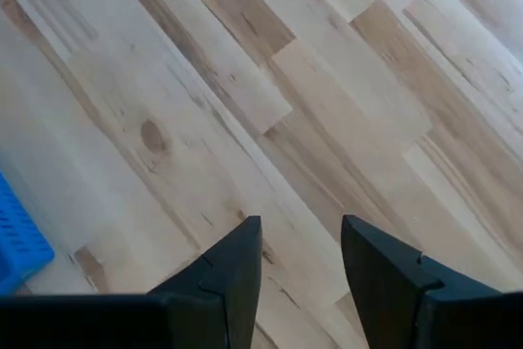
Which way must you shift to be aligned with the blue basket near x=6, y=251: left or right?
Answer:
Should be left.
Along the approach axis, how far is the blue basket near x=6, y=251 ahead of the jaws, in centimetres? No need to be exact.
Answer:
Estimated 8 centimetres.
